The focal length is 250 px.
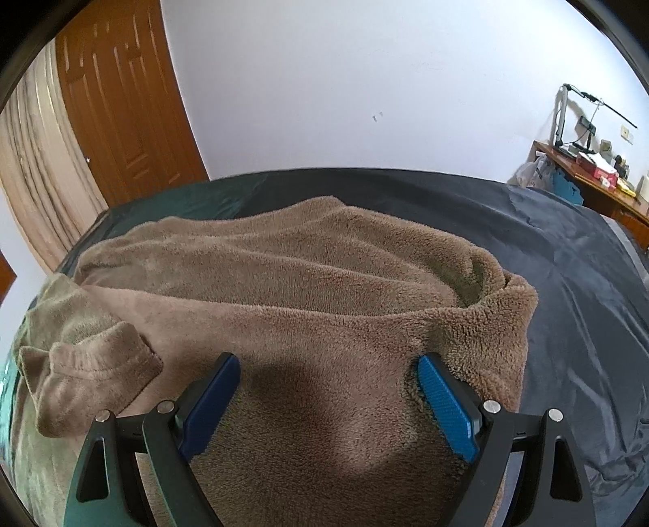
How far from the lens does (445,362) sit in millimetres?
100

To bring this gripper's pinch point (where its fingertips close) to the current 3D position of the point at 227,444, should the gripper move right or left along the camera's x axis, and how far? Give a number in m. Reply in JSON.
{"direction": "left", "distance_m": 0.047}

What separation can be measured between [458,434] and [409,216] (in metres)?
0.190

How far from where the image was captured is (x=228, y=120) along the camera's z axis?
1.177 meters

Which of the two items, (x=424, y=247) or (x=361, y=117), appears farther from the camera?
(x=361, y=117)

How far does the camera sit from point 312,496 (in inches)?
3.15

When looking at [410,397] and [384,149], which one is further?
[384,149]

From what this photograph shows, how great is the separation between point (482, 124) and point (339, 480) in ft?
4.548

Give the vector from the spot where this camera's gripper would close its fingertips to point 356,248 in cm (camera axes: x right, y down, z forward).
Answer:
(1.8, -6.2, 3.9)

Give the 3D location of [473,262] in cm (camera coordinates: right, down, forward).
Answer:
(9.2, -1.5, 14.0)

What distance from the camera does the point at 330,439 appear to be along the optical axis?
0.314 feet

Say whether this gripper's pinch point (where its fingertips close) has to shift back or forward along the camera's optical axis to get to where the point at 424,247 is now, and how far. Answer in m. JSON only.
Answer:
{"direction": "forward", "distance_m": 0.028}

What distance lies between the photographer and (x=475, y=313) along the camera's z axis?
0.344 ft

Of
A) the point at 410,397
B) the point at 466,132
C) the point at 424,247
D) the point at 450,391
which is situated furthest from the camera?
the point at 466,132

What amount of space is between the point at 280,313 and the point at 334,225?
0.282 ft

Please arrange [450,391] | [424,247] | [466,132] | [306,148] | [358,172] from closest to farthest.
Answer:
1. [450,391]
2. [424,247]
3. [358,172]
4. [466,132]
5. [306,148]

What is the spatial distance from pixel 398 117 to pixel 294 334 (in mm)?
1262

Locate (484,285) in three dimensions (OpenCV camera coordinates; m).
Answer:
(0.093, 0.000, 0.128)

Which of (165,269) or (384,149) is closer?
(165,269)

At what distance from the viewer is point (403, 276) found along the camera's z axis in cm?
15.4

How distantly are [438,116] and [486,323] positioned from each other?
125.2 centimetres

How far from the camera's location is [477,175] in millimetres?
1067

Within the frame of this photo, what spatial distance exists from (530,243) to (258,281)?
23.0cm

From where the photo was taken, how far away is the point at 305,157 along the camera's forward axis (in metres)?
1.278

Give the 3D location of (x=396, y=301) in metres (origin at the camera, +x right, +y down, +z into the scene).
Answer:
(0.040, 0.010, 0.141)

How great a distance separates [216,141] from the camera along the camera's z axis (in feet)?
4.257

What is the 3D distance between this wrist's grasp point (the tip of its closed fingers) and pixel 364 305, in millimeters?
35
